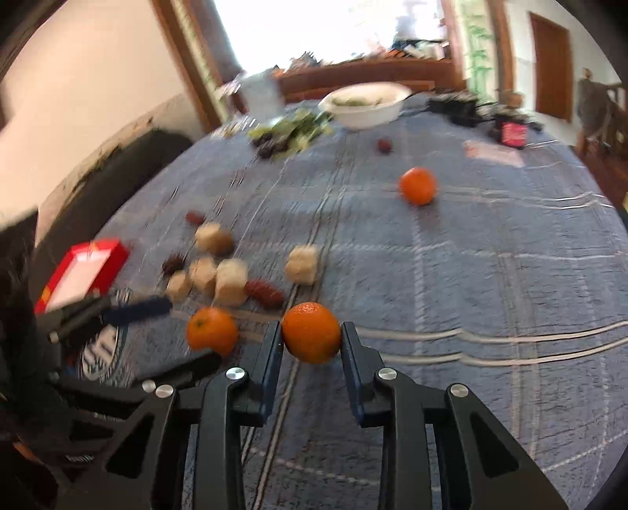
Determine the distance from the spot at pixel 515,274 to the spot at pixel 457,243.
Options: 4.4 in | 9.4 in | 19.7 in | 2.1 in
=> 2.1 in
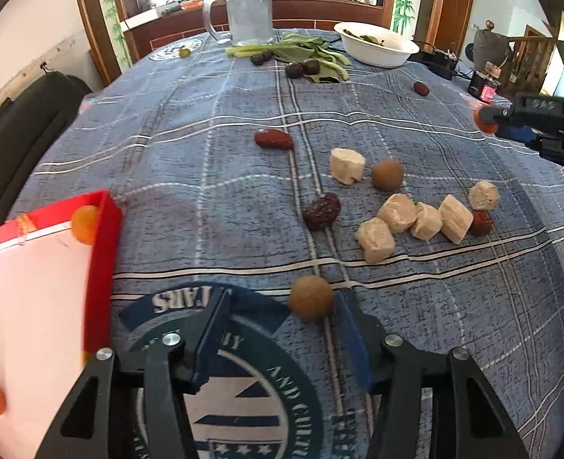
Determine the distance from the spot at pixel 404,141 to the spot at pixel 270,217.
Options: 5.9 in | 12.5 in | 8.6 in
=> 5.9 in
